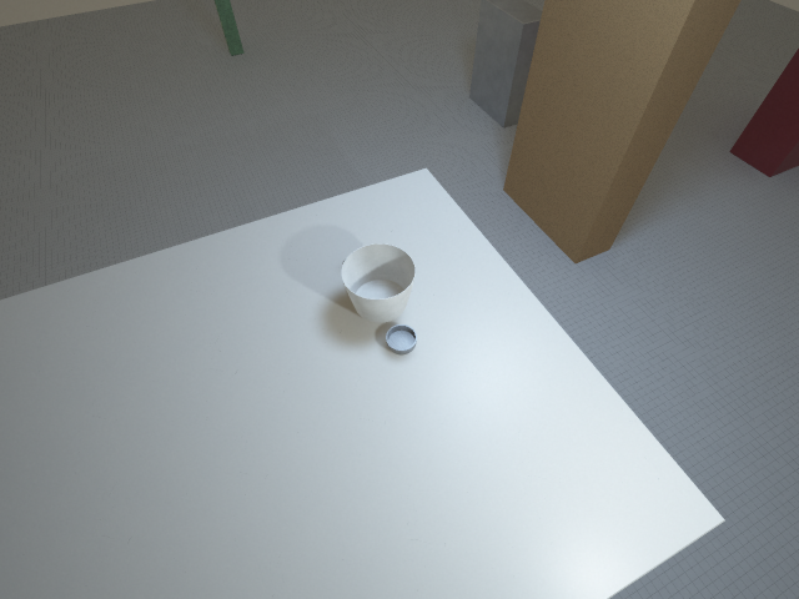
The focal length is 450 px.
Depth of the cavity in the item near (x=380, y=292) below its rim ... 9.8 cm
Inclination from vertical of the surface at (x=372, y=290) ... 90 deg
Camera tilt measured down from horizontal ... 53 deg
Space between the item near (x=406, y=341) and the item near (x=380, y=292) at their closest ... 2.3 cm
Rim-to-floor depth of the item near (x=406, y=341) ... 1.6 cm
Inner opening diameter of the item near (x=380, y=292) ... 14.8 cm
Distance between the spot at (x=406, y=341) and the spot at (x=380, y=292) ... 13.9 cm
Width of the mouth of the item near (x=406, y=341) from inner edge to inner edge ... 5.7 cm
